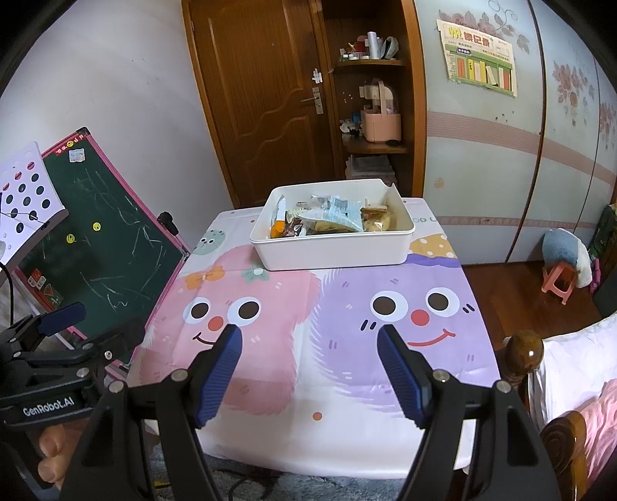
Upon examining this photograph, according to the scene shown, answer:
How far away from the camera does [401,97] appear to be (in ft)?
2.63

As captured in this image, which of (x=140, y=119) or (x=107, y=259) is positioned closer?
(x=107, y=259)

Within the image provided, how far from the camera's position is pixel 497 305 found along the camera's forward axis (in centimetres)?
103.2

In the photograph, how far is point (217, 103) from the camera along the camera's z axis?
1.28 meters

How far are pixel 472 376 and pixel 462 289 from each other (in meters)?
0.17

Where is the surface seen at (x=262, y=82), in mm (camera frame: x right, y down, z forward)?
(-310, -1202, 1179)

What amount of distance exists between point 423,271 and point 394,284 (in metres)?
0.07

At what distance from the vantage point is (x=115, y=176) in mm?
571

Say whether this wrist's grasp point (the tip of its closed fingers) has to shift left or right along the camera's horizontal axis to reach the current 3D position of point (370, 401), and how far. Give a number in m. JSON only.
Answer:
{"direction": "right", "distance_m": 0.082}

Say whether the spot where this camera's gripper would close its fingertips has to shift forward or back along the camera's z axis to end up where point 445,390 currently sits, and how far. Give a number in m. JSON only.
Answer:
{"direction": "back", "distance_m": 0.063}

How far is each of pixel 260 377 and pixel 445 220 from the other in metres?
1.16

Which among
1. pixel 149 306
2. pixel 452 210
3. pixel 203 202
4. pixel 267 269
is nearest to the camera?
pixel 267 269

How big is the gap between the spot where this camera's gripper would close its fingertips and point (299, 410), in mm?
220

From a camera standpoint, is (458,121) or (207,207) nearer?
(458,121)

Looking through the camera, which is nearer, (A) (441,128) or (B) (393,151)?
(A) (441,128)

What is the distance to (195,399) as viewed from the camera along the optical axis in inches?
2.69

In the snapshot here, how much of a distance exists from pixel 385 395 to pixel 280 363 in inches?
6.38

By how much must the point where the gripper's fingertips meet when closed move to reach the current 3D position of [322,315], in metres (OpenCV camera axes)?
(0.021, 0.049, 0.264)

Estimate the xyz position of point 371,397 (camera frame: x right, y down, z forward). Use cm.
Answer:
(8.4, 17.9, 27.7)

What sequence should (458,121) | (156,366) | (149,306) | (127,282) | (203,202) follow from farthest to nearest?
(203,202) > (458,121) > (149,306) > (127,282) > (156,366)

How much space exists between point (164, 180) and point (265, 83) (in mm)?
897

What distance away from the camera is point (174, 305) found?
46.1cm

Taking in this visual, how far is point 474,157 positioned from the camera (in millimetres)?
813

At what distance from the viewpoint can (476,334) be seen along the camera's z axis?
305mm

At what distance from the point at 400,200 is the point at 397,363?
0.46 meters

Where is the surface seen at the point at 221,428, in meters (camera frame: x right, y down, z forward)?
(-0.126, 0.234, 0.262)

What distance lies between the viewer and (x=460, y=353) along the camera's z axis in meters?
0.29
